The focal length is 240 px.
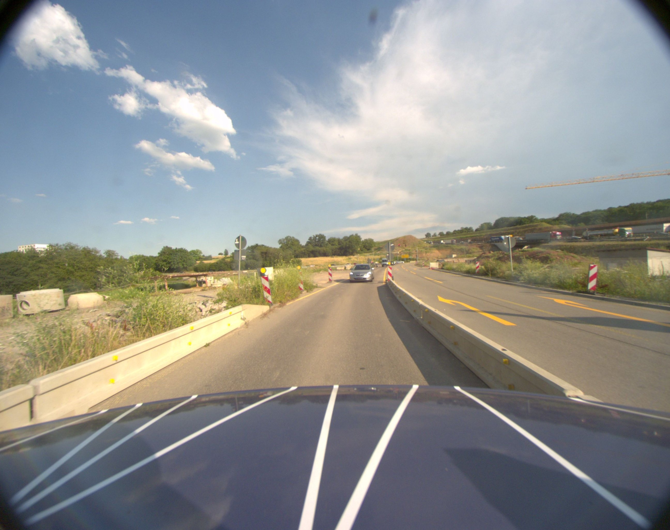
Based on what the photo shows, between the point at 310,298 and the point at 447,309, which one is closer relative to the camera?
the point at 447,309

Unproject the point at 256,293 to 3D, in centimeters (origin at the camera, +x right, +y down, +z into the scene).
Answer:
(-329, 104, 966)

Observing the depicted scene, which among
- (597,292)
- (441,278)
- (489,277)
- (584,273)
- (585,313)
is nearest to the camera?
(585,313)

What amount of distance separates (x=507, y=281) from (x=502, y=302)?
8.37 meters

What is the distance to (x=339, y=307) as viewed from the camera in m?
9.06

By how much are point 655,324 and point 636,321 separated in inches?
12.8

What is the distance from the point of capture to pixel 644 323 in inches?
235

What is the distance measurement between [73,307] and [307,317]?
12831 mm

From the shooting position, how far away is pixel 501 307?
8.18 m

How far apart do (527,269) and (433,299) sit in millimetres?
9320

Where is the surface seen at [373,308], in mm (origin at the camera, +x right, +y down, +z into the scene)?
(1351, 1502, 8667)

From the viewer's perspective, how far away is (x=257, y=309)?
797cm

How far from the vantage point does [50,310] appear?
1036 cm

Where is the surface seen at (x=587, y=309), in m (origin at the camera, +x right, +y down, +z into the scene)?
(8.22, 1.36, 7.68)

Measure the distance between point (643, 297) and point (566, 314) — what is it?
3674mm

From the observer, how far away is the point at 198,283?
18.9m

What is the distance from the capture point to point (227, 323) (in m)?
5.50

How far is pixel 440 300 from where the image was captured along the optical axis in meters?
10.1

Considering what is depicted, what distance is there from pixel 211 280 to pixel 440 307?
1877 cm

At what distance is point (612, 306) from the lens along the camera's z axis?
806cm

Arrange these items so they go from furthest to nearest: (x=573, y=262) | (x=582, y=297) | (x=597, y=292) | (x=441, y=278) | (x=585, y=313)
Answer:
1. (x=573, y=262)
2. (x=441, y=278)
3. (x=597, y=292)
4. (x=582, y=297)
5. (x=585, y=313)

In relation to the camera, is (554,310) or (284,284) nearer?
(554,310)

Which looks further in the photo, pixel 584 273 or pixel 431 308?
pixel 584 273
